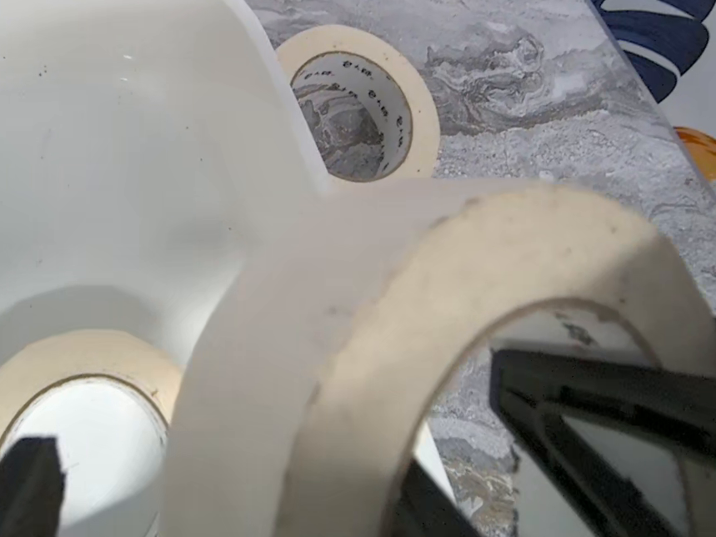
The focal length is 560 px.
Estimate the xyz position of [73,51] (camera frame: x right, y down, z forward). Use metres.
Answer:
(-0.160, -0.114, 0.279)

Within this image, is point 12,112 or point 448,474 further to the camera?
point 448,474

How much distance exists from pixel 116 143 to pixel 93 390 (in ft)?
0.418

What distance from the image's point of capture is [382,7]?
1.327 feet

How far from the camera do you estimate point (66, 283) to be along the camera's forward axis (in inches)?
10.74

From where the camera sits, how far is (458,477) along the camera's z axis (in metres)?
0.350

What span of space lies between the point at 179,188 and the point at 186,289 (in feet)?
0.180

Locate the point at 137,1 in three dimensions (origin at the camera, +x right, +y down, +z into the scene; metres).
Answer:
(-0.112, -0.129, 0.258)

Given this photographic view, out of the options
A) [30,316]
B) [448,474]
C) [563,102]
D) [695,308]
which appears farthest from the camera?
[563,102]

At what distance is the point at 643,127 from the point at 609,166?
50mm

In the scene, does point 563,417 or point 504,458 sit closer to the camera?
point 563,417

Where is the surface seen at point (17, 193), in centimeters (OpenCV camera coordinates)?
(-18.3, -3.5, 26.8)

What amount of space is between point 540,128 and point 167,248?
28.0 centimetres

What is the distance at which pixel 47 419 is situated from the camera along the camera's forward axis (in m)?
0.259

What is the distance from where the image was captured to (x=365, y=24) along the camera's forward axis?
1.293 ft

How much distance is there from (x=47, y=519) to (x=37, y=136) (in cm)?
25.4

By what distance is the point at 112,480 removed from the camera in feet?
0.881

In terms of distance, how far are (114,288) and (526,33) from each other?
35.7cm

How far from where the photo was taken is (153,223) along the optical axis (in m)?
0.299

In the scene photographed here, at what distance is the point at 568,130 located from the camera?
1.462 ft

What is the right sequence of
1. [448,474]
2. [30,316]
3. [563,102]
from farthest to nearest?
1. [563,102]
2. [448,474]
3. [30,316]

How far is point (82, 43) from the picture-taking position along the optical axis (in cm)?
27.6

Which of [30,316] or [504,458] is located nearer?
[30,316]
